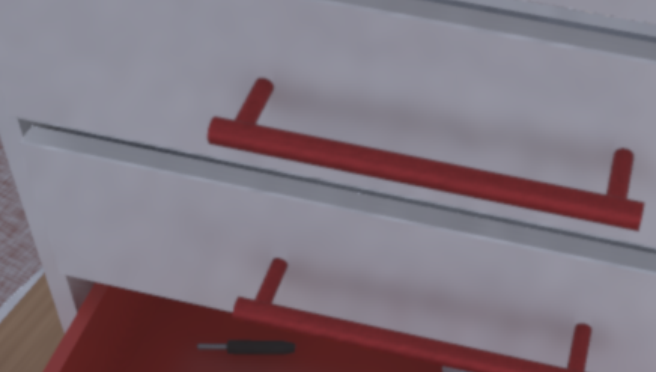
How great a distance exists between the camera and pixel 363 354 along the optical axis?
2.195 ft

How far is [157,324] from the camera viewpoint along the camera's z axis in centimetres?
69.0

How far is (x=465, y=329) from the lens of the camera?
51.5 cm

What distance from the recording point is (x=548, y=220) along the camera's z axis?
44.9cm

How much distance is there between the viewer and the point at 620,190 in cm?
39.4

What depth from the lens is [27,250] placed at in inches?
71.56

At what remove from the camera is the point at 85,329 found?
59.8 centimetres

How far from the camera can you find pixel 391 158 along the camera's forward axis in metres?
0.406
